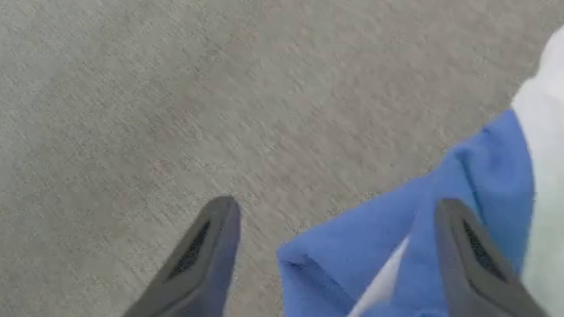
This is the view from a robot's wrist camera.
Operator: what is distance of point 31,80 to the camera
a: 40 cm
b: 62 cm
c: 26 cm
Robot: c
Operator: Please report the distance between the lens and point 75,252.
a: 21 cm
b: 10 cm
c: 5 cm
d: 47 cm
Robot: a
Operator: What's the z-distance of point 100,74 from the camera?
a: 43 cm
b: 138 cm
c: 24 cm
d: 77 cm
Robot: c
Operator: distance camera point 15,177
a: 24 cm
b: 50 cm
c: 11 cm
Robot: a
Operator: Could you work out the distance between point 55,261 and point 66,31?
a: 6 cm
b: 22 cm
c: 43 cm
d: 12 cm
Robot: d
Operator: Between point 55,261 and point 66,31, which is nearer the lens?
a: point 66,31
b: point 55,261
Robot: b
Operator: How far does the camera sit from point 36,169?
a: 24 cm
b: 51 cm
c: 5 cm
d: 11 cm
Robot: a
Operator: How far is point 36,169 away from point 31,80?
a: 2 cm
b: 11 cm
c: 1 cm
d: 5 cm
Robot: d
